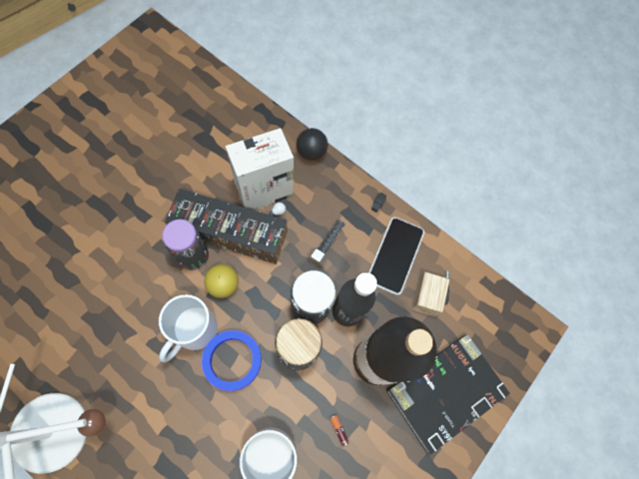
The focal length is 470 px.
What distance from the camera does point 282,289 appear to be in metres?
0.907

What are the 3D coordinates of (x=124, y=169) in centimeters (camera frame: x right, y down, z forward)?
(-40.1, -14.4, 96.7)

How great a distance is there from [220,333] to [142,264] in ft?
0.688

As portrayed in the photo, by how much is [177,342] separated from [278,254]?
24.5cm

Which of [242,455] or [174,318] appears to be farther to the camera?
[174,318]

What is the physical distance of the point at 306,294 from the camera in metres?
0.775

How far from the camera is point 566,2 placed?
2.018 meters

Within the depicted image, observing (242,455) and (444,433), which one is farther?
(444,433)

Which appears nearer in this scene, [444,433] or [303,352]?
[303,352]

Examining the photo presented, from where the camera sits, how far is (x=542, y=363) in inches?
35.11

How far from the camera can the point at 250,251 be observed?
88.9 centimetres

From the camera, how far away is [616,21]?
2001mm

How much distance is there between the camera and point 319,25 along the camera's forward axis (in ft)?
6.229

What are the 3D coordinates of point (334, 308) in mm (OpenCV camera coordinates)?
(28, 125, 847)

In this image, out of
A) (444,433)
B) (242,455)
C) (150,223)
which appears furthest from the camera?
(150,223)

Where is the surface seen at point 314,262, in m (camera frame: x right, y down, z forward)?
(-0.011, 0.046, 0.920)

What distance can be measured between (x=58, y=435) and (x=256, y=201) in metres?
0.527

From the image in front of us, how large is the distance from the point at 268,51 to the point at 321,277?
1.342m

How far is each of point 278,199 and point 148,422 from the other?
18.56 inches

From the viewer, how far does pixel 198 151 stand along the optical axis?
3.249ft

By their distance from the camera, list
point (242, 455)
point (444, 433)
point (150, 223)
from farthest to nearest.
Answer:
1. point (150, 223)
2. point (444, 433)
3. point (242, 455)

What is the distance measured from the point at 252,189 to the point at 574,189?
1375 millimetres

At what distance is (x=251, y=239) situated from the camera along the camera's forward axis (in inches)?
33.89
